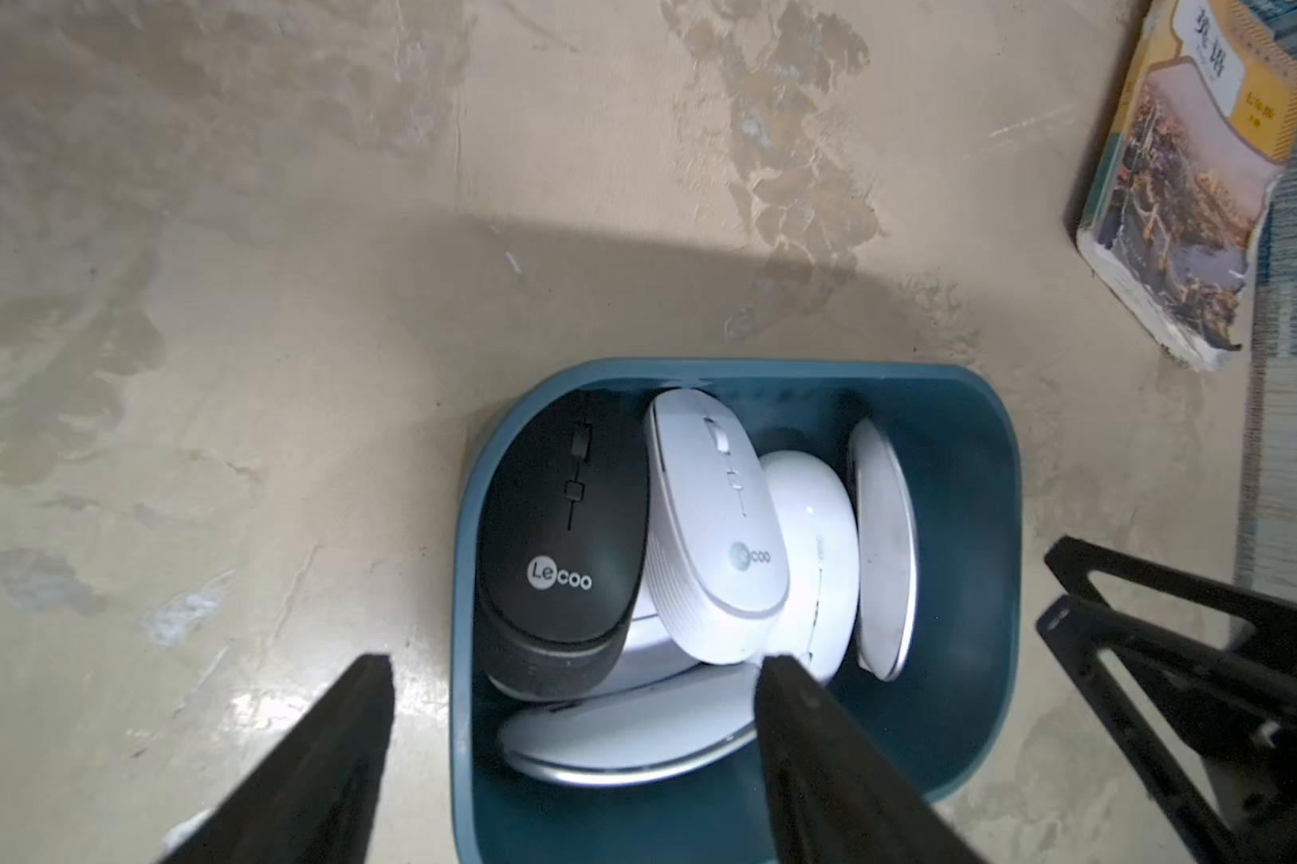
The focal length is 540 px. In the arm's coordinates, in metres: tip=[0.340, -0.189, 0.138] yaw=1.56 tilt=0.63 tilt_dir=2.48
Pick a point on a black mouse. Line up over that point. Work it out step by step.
Black mouse: at (566, 501)
Spot straight below the gripper: (484, 560)
Error right in the image: about 0.027 m
Error up in the image: about 0.014 m
Image right, in the arm's axes = (cos(yaw), sin(yaw)) = (cos(1.56), sin(1.56)) = (0.011, 1.000)
Image up, in the arm's axes = (-sin(yaw), cos(yaw)) = (-1.000, 0.011)
Move = error right * image right + error up * image up = 0.027 * (0.011, 1.000) + 0.014 * (-1.000, 0.011) = (-0.014, 0.027) m
New position = tip + move = (0.340, -0.189) + (-0.014, 0.027) = (0.326, -0.162) m
Length of the move = sqrt((-0.014)^2 + 0.027^2) = 0.030 m
Already lined up (within 0.02 m)? 0.030 >= 0.02, so no
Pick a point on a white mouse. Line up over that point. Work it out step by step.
White mouse: at (714, 561)
Spot straight below the gripper: (484, 560)
Error right in the image: about 0.078 m
Error up in the image: about -0.007 m
Image right, in the arm's axes = (cos(yaw), sin(yaw)) = (cos(1.56), sin(1.56)) = (0.011, 1.000)
Image up, in the arm's axes = (-sin(yaw), cos(yaw)) = (-1.000, 0.011)
Move = error right * image right + error up * image up = 0.078 * (0.011, 1.000) + (-0.007) * (-1.000, 0.011) = (0.008, 0.078) m
New position = tip + move = (0.340, -0.189) + (0.008, 0.078) = (0.348, -0.111) m
Length of the move = sqrt(0.008^2 + 0.078^2) = 0.078 m
Already lined up (within 0.02 m)? 0.078 >= 0.02, so no
